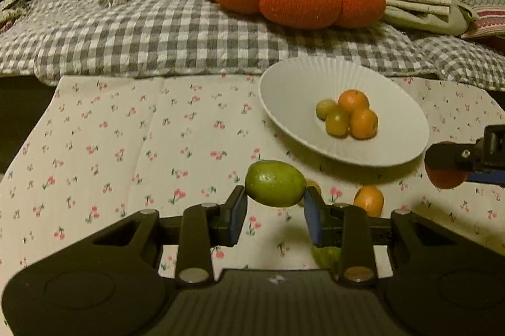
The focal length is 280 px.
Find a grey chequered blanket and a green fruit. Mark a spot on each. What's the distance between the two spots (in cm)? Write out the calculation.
Grey chequered blanket: pixel (167, 31), depth ≈ 38.9 cm
Green fruit: pixel (274, 183), depth ≈ 14.1 cm
Offset across the image ≈ 23.9 cm
Depth offset = 38.9 − 14.1 = 24.8 cm
Distance = √(offset across the image² + depth offset²) = √(23.9² + 24.8²) = 34.4 cm
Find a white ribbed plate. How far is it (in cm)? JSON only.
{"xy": [291, 88], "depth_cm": 34.6}
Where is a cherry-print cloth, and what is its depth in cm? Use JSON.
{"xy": [113, 148], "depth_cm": 27.4}
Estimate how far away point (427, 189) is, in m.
0.269
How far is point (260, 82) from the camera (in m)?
0.314
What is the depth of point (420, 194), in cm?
26.3
